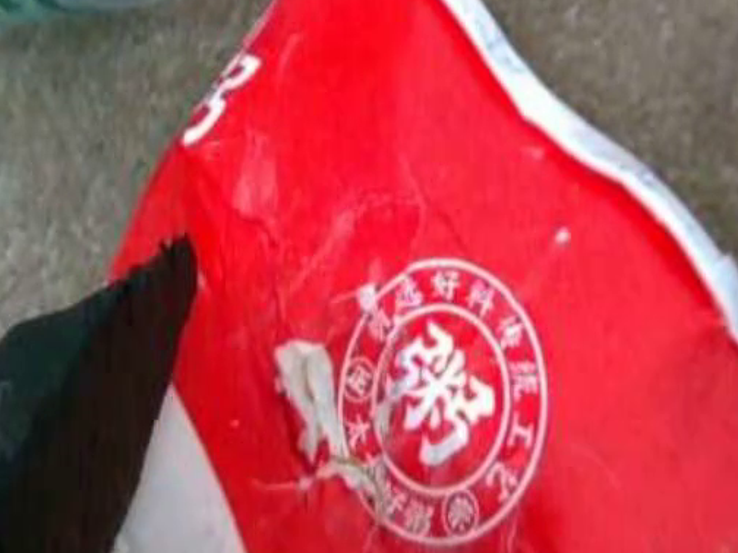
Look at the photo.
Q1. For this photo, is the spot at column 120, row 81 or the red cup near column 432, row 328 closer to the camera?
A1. the red cup near column 432, row 328

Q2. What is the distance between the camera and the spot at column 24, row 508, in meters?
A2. ~0.081 m

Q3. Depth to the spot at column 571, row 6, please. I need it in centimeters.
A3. ~15.8 cm

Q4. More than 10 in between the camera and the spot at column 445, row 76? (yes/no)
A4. no

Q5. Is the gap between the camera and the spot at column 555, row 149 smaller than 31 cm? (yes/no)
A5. yes

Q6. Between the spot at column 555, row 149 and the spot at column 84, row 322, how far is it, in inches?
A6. ~3.8 in

